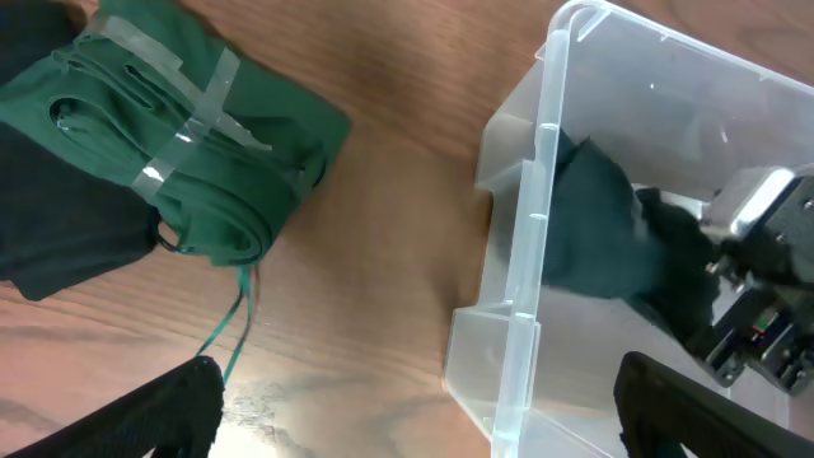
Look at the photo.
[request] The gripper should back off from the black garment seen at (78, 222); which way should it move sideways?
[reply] Right
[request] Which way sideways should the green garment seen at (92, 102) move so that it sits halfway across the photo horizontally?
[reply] Right
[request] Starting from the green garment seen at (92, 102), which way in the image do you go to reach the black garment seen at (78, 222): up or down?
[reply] Down
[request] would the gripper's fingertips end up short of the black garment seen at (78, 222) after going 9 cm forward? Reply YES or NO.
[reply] YES
